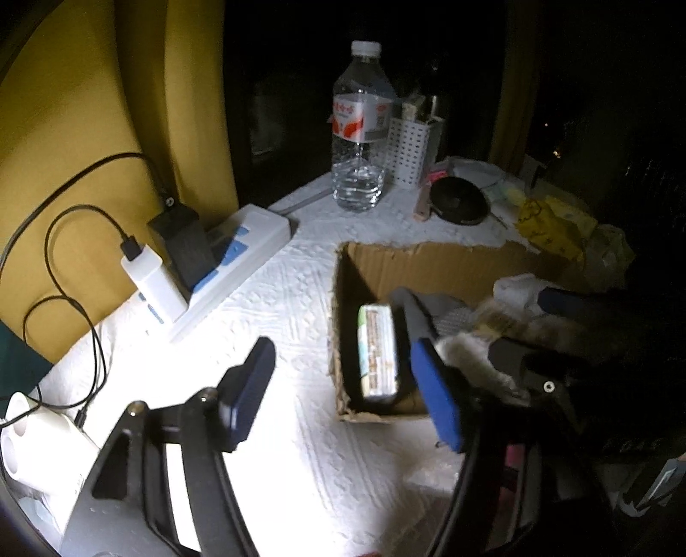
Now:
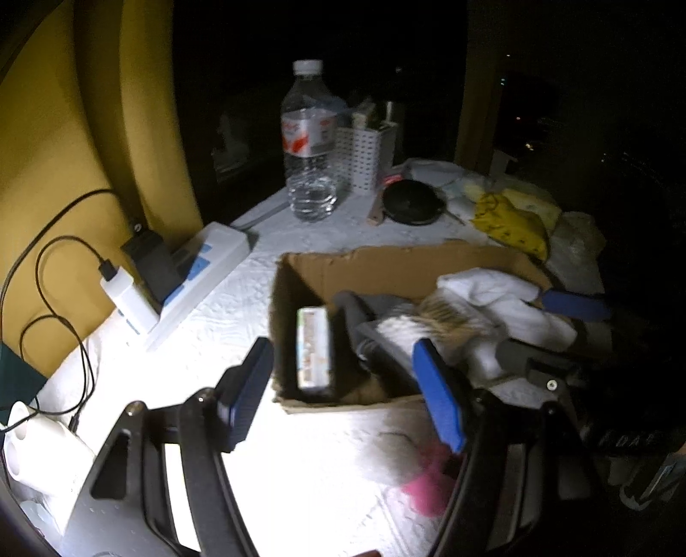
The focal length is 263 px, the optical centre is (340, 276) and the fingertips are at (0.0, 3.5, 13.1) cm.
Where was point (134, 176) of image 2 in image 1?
[169, 143]
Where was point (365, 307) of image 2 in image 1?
[422, 307]
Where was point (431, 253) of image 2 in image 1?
[491, 255]
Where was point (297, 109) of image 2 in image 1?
[353, 91]
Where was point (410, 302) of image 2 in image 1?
[466, 305]
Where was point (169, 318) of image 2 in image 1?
[198, 306]
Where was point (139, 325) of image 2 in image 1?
[164, 313]
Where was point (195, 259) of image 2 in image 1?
[231, 242]
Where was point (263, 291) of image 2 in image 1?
[308, 283]
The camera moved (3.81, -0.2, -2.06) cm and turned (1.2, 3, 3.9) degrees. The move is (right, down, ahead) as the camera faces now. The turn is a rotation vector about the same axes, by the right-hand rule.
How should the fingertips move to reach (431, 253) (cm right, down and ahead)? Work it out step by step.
Match in image 1: (491, 255)
Lens distortion: too large to triangulate
Depth ~ 23.7 cm
Right of the camera ~ 8.6 cm
Down from the camera ~ -2.1 cm
From the fingertips = (right, down, depth) - fingertips = (8.6, -2.1, 23.7) - (0.0, 3.5, 13.1) = (8.6, -5.6, 10.6) cm
Would closing now pinch that exact spot? no
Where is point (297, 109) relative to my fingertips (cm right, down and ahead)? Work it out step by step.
Match in image 1: (353, 91)
Lens distortion: too large to triangulate
Depth ~ 25.6 cm
Right of the camera ~ -5.0 cm
Down from the camera ~ -19.2 cm
From the fingertips = (right, down, depth) - fingertips = (-5.0, -19.2, 25.6) - (0.0, 3.5, 13.1) = (-5.0, -22.7, 12.5) cm
Would closing now pinch that exact spot? no
